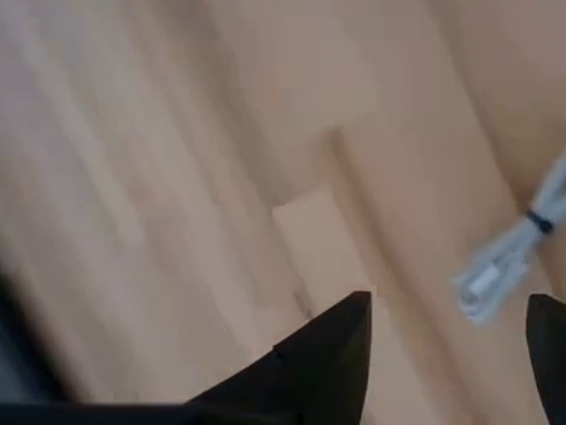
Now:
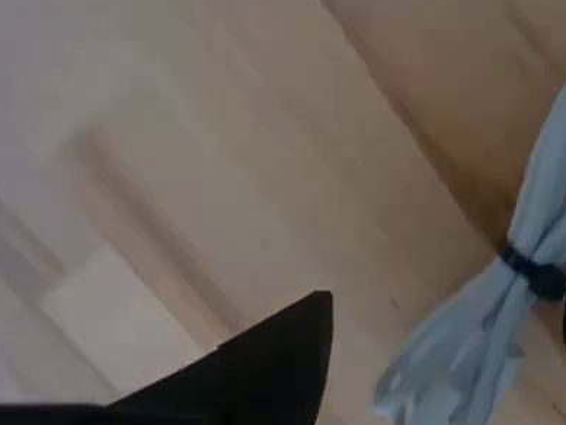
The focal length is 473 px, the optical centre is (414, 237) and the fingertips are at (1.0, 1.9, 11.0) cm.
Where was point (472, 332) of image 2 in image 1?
[505, 251]
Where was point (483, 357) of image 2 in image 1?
[510, 260]
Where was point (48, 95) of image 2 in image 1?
[321, 111]
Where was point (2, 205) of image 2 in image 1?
[274, 158]
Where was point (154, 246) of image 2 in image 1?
[350, 189]
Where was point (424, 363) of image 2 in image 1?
[481, 258]
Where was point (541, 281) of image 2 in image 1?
[544, 229]
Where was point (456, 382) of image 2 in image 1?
[496, 270]
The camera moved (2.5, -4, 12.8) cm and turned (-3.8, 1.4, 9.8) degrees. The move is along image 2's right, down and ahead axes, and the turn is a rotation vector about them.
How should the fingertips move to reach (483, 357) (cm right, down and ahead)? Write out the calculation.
In image 1: (510, 260)
Lens distortion: small
With the camera's turn undone = (510, 260) rotated by (3.8, -1.4, -9.8) degrees = (498, 213)
Shift in y = 213 - 357 = -144 px
Pixels from centre = 213 - 237 = -24 px
Depth = (focal length × move down - pixels from centre × move ahead) / shift = (473 × (-4) - (-24) × 12.8) / (-144) = (-1892 - (-307.2)) / (-144) = -1584.8 / (-144) = 11.0 cm
Right of the camera = (x - centre x) × depth / focal length = (483 - 414) × 11.0 / 473 = 1.6 cm
Down from the camera = (y - centre y) × depth / focal length = (357 - 237) × 11.0 / 473 = 2.8 cm
From the fingertips = (right, down, depth) - fingertips = (1.6, 2.8, 11.0) - (1.0, 1.9, 11.0) = (0.6, 0.9, 0.0) cm
Between the fingers? yes
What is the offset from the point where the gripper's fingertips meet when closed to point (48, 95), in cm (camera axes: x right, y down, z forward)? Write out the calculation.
In image 1: (321, 111)
Lens distortion: small
With the camera's turn undone = (321, 111) rotated by (3.8, -1.4, -9.8) degrees = (284, 95)
Shift in x = 284 - 48 = 236 px
Pixels from centre = 284 - 414 = -130 px
Depth = (focal length × move right - pixels from centre × move ahead) / shift = (473 × 2.5 - (-130) × 12.8) / 236 = (1182.5 - (-1664)) / 236 = 2846.5 / 236 = 12.1 cm
Right of the camera ≈ -9.5 cm
Down from the camera ≈ -3.7 cm
From the fingertips = (right, down, depth) - fingertips = (-9.5, -3.7, 12.1) - (1.0, 1.9, 11.0) = (-10.5, -5.6, 1.1) cm
Between the fingers? no
